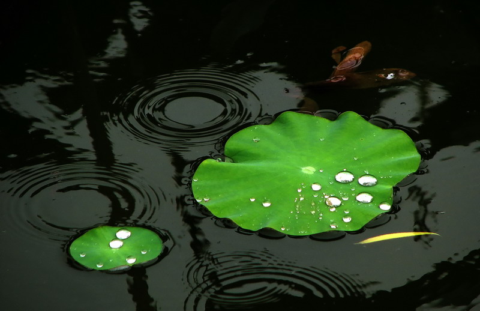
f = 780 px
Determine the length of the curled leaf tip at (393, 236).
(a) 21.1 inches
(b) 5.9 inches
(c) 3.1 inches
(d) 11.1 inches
(c) 3.1 inches
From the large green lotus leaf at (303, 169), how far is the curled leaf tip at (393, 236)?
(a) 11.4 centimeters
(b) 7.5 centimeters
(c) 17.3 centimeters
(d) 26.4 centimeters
(a) 11.4 centimeters
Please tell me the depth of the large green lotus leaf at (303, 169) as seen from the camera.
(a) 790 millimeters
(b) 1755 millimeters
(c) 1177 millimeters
(a) 790 millimeters
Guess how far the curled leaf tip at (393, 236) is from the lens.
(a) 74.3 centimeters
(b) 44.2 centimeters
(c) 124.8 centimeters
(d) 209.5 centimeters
(a) 74.3 centimeters
